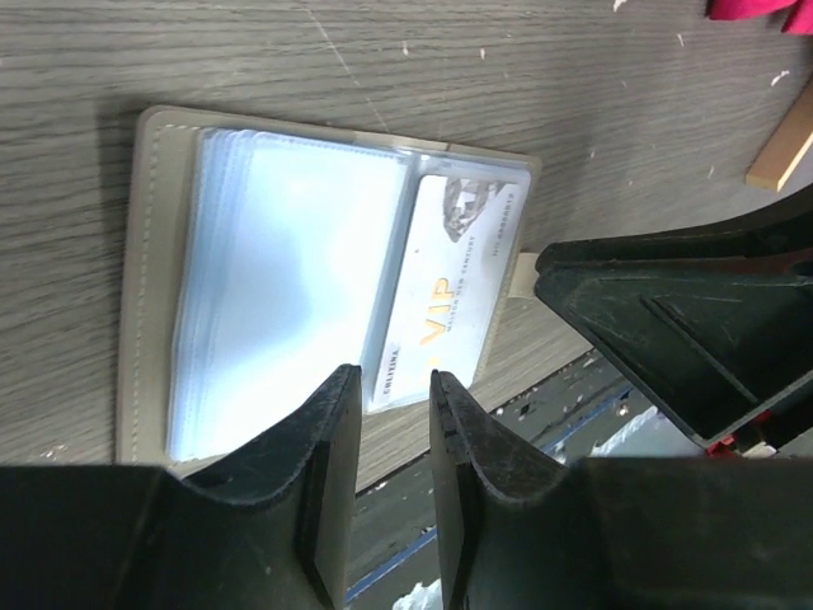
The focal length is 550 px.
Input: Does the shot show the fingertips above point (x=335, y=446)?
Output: yes
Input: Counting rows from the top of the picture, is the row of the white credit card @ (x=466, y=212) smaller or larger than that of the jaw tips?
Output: smaller
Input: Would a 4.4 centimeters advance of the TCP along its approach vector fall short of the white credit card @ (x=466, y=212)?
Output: yes
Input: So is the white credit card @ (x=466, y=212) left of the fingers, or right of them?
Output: right
